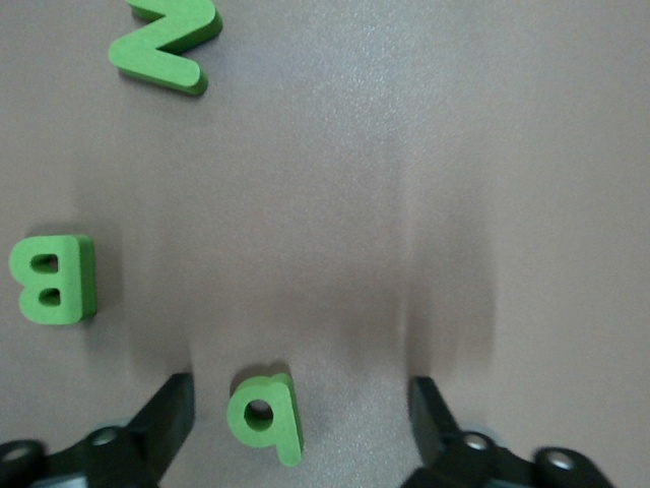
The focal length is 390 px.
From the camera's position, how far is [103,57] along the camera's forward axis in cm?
13.8

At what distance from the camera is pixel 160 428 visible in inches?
4.83

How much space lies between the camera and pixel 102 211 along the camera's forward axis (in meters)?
0.143

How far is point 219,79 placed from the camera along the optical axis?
0.139 metres

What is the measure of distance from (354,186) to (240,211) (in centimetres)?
4.3

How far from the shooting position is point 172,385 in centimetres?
13.8

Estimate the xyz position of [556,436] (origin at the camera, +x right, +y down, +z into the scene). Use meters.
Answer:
(0.088, 0.073, 0.151)

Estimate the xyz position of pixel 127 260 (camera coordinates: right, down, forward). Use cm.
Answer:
(-7.4, 0.5, 14.4)

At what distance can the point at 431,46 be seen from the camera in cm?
13.8

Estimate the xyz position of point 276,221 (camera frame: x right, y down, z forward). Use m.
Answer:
(-0.019, -0.010, 0.143)

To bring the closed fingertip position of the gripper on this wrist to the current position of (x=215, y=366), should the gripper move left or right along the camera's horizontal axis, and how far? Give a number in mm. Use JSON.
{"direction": "left", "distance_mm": 32}

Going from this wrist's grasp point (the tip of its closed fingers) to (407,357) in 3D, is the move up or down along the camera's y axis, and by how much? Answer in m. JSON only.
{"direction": "up", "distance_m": 0.021}

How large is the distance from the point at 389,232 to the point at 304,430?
82mm

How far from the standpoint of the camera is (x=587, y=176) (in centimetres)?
14.2

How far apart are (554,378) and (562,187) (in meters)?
0.072

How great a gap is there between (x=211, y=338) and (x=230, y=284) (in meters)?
0.022

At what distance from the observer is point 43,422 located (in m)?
0.149

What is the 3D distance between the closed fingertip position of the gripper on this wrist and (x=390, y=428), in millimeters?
38

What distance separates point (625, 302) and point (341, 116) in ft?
0.415

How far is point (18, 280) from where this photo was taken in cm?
13.6

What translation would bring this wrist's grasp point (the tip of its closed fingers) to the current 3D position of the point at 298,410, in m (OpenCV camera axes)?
(-0.001, 0.000, -0.014)

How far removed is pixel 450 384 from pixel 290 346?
0.062m
